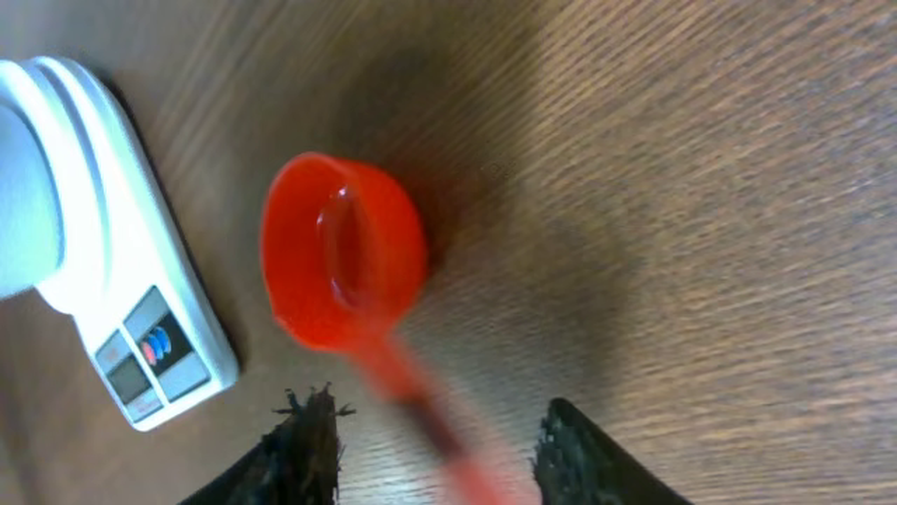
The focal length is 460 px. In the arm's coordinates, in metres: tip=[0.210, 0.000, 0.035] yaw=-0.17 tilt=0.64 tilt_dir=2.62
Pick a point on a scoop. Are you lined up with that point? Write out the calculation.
Scoop: at (344, 244)
Where the gripper would land if lowered straight down: (538, 342)
Gap right in the picture ~ -0.063 m
Gap up in the picture ~ 0.024 m
Picture right, in the arm's axes = (cos(yaw), sin(yaw)) = (cos(-0.17), sin(-0.17)) = (0.986, -0.169)
Picture up, in the arm's axes = (-sin(yaw), cos(yaw)) = (0.169, 0.986)
Move = gap right * picture right + gap up * picture up = -0.063 * (0.986, -0.169) + 0.024 * (0.169, 0.986) = (-0.058, 0.034) m
Goal = tip + move = (0.210, 0.000) + (-0.058, 0.034) = (0.152, 0.034) m
Distance to move = sqrt((-0.058)**2 + 0.034**2) = 0.067 m
Lined up (within 0.02 m)? 0.067 >= 0.02, so no
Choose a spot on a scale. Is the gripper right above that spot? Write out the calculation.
Scale: at (91, 247)
Where the gripper would land if lowered straight down: (538, 342)
Gap right in the picture ~ -0.236 m
Gap up in the picture ~ 0.004 m
Picture right, in the arm's axes = (cos(yaw), sin(yaw)) = (cos(-0.17), sin(-0.17)) = (0.986, -0.169)
Picture up, in the arm's axes = (-sin(yaw), cos(yaw)) = (0.169, 0.986)
Move = gap right * picture right + gap up * picture up = -0.236 * (0.986, -0.169) + 0.004 * (0.169, 0.986) = (-0.232, 0.044) m
Goal = tip + move = (0.210, 0.000) + (-0.232, 0.044) = (-0.022, 0.044) m
Distance to move = sqrt((-0.232)**2 + 0.044**2) = 0.236 m
Lined up (within 0.02 m)? 0.236 >= 0.02, so no
